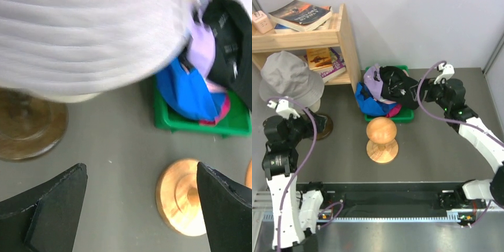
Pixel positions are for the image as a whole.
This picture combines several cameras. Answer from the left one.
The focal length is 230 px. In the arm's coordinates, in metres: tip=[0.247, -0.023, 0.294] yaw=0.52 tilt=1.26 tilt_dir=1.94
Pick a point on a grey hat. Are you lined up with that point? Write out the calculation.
Grey hat: at (62, 46)
Spot straight below the gripper: (75, 201)
Offset right in the picture: about -0.059 m
Offset up in the picture: about 0.037 m
Picture right, in the arm's axes = (cos(yaw), sin(yaw)) = (cos(0.52), sin(0.52)) = (0.868, 0.497)
Picture up, in the arm's axes = (-sin(yaw), cos(yaw)) = (-0.497, 0.868)
Move = offset right * picture right + offset up * picture up = -0.059 * (0.868, 0.497) + 0.037 * (-0.497, 0.868) = (-0.070, 0.003) m
New position = tip + move = (0.247, -0.023) + (-0.070, 0.003) = (0.177, -0.020) m
Length of the move = sqrt((-0.070)^2 + 0.003^2) = 0.070 m
Lined up (within 0.02 m)? 0.070 >= 0.02, so no
